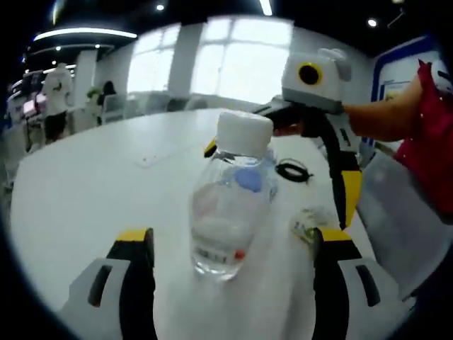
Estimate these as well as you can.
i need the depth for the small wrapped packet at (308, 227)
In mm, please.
The small wrapped packet at (308, 227) sits about 189 mm away.
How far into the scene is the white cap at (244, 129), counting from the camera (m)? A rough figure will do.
I'd estimate 0.07 m.
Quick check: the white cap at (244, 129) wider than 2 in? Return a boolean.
False
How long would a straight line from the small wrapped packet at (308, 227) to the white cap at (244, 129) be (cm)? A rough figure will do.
~19 cm
